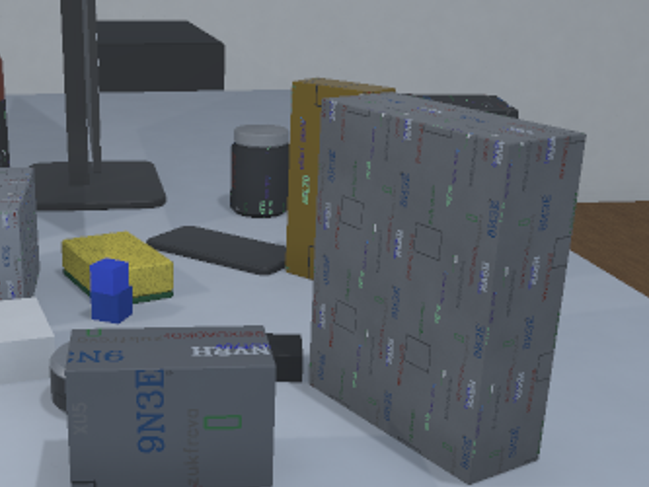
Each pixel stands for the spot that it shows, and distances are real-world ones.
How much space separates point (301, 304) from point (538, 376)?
12.34 inches

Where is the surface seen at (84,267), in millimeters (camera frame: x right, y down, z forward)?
(-215, 21, 881)

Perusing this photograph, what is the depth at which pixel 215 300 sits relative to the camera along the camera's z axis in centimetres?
89.0

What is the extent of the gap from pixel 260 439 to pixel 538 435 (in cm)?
18.1

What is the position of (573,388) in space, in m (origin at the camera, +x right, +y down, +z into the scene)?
(0.183, 0.108, 0.750)

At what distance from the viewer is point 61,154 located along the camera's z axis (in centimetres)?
143.3

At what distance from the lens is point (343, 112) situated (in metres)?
0.653

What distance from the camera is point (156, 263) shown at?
2.870 ft

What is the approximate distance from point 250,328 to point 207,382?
0.215 feet

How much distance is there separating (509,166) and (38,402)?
360 millimetres

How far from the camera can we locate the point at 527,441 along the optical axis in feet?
2.060

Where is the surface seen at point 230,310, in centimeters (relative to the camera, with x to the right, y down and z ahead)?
(-8.2, 5.9, 86.8)

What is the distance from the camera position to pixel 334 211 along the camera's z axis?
0.676 metres

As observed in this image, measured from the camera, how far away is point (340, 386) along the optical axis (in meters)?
0.699

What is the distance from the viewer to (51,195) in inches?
46.29

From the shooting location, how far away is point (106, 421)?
21.96 inches
